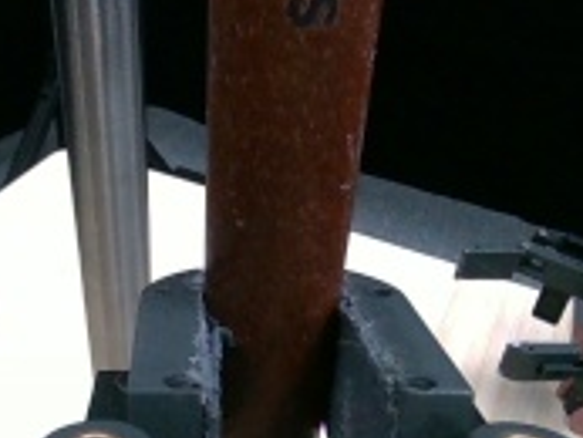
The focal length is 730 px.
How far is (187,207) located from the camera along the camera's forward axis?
26.89 inches

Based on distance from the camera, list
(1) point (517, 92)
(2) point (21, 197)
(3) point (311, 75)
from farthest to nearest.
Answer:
(1) point (517, 92), (2) point (21, 197), (3) point (311, 75)

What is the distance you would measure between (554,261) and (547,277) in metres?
0.011

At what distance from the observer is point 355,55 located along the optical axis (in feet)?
0.265

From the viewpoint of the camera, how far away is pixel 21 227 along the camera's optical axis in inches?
25.00

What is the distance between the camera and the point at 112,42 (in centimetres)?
16.2

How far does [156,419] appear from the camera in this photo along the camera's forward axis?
0.238 ft

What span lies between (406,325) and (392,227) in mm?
1738

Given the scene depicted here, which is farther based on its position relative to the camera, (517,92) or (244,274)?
(517,92)

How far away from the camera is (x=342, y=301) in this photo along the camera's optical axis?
0.097m

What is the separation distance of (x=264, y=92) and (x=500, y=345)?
531 mm

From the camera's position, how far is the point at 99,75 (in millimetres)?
164

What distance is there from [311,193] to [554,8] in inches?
46.97

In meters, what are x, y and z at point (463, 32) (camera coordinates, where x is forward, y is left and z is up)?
(1.255, -0.272, 0.299)

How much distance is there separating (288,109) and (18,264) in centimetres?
56.1

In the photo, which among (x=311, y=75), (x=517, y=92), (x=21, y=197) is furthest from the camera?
(x=517, y=92)

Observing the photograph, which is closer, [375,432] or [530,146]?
[375,432]

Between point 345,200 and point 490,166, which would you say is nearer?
point 345,200

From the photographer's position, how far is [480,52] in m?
1.256

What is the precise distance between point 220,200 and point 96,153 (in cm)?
9.3

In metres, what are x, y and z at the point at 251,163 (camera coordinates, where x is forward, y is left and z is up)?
(0.084, 0.005, 0.006)

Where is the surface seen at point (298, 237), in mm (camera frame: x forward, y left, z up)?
(87, -1, -2)

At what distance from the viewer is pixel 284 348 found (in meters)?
0.093
